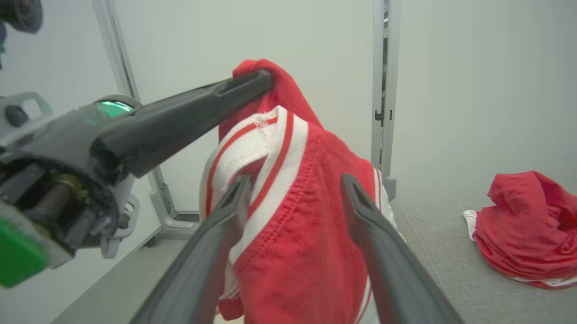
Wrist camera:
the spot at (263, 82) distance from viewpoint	12 cm.
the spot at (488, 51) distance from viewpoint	67 cm.
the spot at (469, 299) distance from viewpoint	27 cm.
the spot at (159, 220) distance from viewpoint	96 cm.
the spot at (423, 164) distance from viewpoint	82 cm.
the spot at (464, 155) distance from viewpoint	78 cm.
